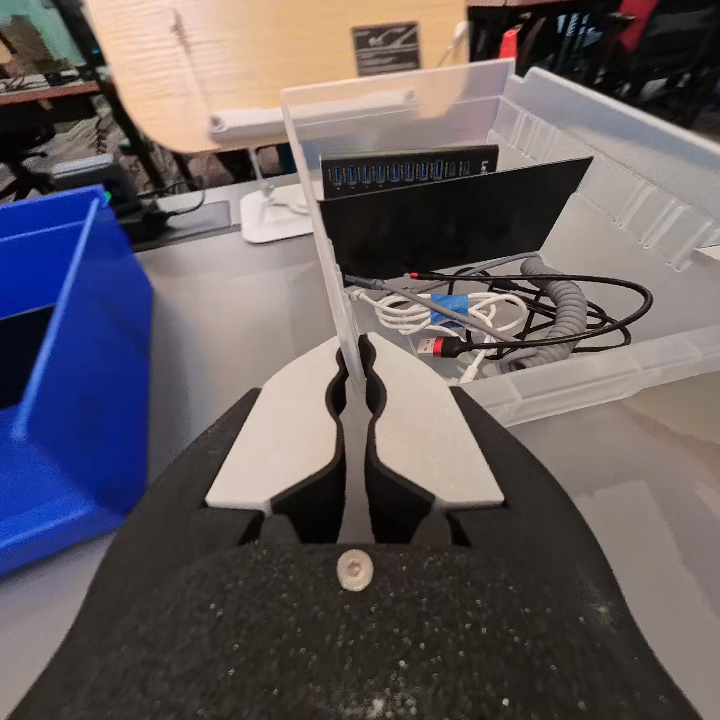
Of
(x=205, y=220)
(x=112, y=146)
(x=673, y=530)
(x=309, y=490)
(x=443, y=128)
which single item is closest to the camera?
(x=309, y=490)

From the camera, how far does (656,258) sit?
0.19 m

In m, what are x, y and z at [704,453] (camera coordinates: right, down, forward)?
(0.218, 0.059, 0.192)

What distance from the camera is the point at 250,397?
0.09 metres

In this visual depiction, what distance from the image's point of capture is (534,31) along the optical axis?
3.87 metres

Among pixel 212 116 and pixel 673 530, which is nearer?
pixel 673 530

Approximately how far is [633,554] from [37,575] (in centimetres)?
33.2

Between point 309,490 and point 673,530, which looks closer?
point 309,490

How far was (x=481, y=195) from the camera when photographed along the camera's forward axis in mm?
211

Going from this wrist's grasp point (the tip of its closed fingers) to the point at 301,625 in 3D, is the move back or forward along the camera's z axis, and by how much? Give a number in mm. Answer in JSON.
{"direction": "back", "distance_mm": 100}

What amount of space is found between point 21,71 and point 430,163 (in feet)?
8.99

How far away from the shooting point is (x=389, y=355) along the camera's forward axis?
110mm

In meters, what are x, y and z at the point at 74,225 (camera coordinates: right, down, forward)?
(-0.271, -0.128, 0.287)

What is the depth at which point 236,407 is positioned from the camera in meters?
0.09

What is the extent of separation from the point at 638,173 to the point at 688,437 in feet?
0.57

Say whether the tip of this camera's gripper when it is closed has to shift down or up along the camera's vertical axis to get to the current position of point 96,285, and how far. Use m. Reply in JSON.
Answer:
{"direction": "up", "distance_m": 0.042}

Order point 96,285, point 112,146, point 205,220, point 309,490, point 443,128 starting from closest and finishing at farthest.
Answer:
1. point 309,490
2. point 96,285
3. point 443,128
4. point 205,220
5. point 112,146

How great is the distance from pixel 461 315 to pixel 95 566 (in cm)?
26.4

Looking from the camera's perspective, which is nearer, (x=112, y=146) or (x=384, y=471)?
(x=384, y=471)

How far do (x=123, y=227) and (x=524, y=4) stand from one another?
2.65 m

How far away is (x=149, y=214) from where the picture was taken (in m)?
0.43

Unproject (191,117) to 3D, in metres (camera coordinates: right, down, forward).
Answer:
(-0.160, -0.230, 0.286)

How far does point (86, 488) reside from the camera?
141mm

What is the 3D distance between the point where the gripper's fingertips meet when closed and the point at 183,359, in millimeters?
206

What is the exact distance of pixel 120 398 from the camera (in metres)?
0.20

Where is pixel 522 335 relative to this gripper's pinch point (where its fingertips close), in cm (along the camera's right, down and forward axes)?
(11.4, -0.7, 6.6)

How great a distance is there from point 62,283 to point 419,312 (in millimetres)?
367
